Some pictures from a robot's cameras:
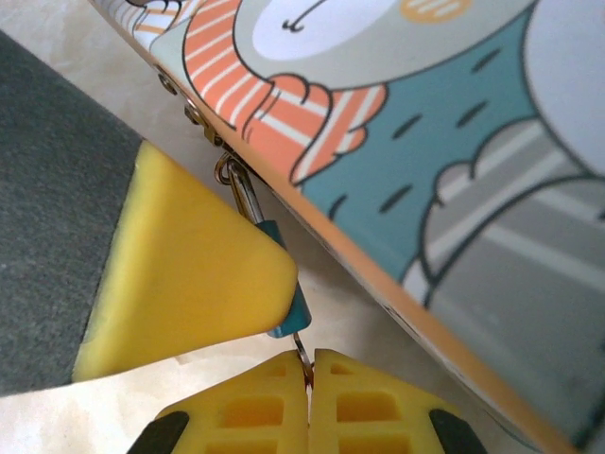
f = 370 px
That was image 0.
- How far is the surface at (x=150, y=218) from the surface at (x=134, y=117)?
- 6.3 in.
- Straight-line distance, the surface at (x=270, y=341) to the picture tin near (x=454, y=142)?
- 3.6 in.
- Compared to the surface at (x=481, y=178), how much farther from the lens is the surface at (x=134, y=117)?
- 5.7 in.
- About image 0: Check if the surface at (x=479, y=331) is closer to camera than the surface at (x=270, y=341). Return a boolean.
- True
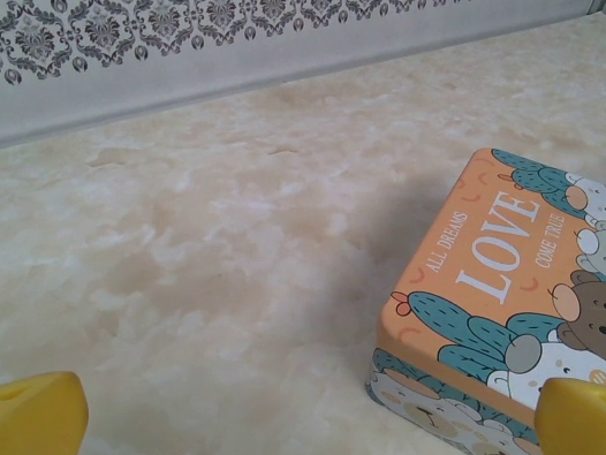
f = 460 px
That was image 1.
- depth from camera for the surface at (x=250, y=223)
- 14.0 in.
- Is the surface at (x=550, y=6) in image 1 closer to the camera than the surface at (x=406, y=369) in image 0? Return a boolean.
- False
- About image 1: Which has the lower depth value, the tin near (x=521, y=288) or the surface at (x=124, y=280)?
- The tin near (x=521, y=288).
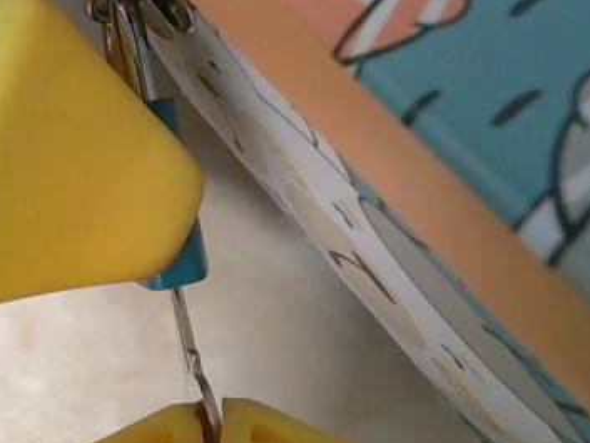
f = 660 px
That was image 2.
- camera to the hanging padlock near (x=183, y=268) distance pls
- 3.5 in.
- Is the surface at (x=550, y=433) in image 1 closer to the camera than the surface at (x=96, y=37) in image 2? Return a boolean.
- True
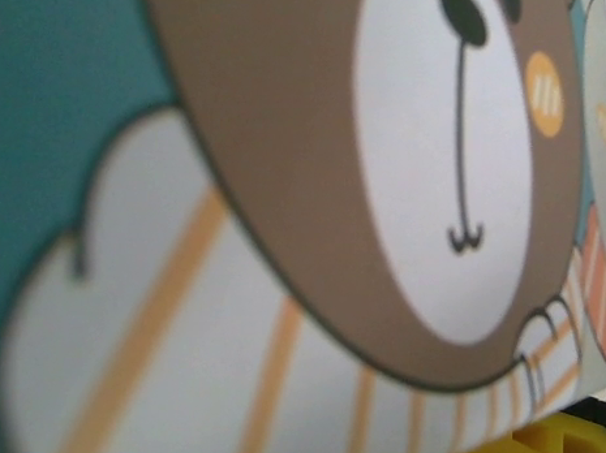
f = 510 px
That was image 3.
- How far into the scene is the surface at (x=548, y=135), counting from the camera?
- 3.0 in.
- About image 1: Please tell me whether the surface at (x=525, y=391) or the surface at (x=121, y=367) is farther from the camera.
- The surface at (x=121, y=367).
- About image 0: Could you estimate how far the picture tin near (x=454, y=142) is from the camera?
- 1.8 in.
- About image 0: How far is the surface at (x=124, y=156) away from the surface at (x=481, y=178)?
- 1.9 in.
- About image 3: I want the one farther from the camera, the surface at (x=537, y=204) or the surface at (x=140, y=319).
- The surface at (x=537, y=204).
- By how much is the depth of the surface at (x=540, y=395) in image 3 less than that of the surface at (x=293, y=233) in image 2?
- 2.5 in.
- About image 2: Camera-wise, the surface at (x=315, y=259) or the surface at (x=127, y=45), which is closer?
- The surface at (x=127, y=45).
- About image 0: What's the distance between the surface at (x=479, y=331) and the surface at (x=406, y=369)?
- 2.9 in.
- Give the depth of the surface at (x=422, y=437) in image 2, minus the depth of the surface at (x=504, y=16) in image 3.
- 2.1 in.
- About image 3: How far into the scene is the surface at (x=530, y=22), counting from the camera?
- 2.8 in.
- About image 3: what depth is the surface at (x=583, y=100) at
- 3.3 in.
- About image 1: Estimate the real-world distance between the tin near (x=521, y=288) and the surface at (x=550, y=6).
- 25.9 in.
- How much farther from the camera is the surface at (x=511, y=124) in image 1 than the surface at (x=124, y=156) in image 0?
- 16.1 in.
